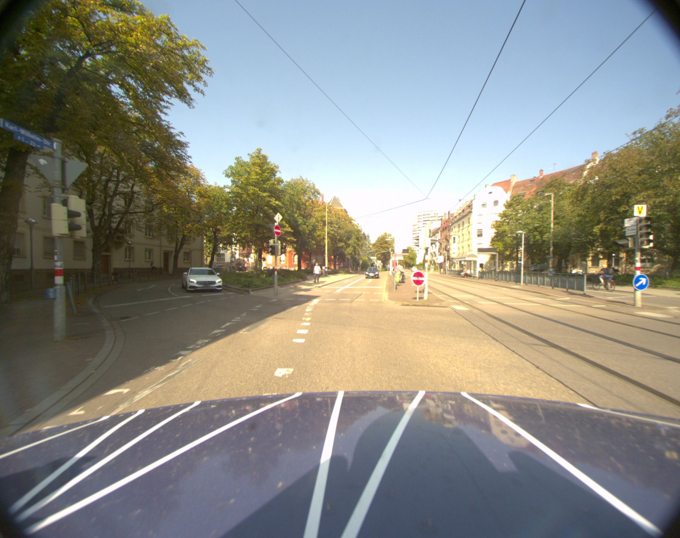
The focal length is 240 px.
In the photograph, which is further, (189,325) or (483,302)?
(483,302)

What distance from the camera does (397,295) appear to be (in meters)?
12.6

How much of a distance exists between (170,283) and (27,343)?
703 inches

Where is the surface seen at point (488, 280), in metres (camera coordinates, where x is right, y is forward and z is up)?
(14.66, 23.76, -0.92)

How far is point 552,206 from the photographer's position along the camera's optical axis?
2747 centimetres

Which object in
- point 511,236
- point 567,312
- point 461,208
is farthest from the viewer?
point 461,208

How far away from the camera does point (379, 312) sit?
809 centimetres

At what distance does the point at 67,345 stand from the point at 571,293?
20.2 meters

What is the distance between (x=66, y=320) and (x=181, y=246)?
26.3 m

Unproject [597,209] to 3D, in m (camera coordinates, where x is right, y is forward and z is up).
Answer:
(20.70, 19.33, 4.99)

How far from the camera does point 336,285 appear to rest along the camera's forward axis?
21.1 m

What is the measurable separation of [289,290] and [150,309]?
7958 millimetres

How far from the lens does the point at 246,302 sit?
37.2ft

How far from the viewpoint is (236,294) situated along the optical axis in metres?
14.3

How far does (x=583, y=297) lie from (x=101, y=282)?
103 feet

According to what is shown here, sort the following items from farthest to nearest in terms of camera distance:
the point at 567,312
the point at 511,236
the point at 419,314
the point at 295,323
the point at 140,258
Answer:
1. the point at 511,236
2. the point at 140,258
3. the point at 567,312
4. the point at 419,314
5. the point at 295,323

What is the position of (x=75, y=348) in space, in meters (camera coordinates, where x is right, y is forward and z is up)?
(-5.57, 5.00, -1.61)

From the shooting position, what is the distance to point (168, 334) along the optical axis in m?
6.13

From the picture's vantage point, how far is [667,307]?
31.1ft

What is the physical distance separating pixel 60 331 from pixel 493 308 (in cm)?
1339

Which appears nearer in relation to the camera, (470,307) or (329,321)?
(329,321)

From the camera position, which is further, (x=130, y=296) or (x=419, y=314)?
(x=130, y=296)

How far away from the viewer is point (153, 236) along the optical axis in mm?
26528
